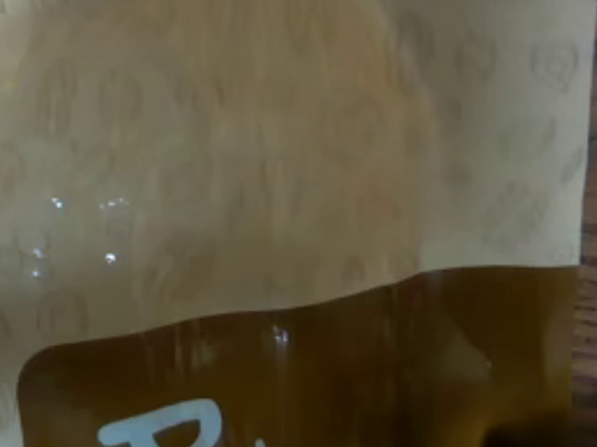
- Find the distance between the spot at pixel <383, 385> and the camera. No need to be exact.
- Approximately 10 cm.
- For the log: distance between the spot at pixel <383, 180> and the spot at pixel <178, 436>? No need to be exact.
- The distance is about 4 cm.
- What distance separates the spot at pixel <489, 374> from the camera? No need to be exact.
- It's about 10 cm away.
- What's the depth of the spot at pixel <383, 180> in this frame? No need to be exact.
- About 9 cm.
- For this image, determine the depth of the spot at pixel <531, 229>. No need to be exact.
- The camera is 9 cm from the spot at pixel <531, 229>.
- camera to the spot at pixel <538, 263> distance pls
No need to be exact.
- That's 9 cm.
